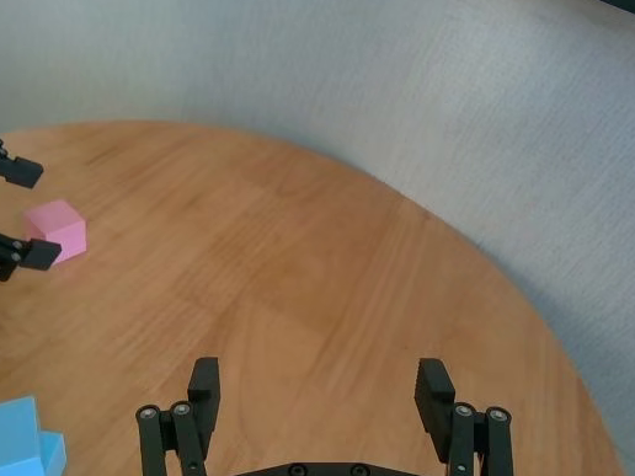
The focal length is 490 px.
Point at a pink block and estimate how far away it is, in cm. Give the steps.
Pixel: (53, 222)
Endpoints: (47, 204), (66, 259)
Span in the image = sqrt((66 - 47)**2 + (259 - 204)**2) = 58 px
Physical span ~ 4.2 cm
Depth = focal length * physical span / span in the image = 490 * 4.2 / 58 = 35.5 cm
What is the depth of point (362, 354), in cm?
36.0
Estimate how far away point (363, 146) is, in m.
0.554
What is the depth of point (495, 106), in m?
0.447
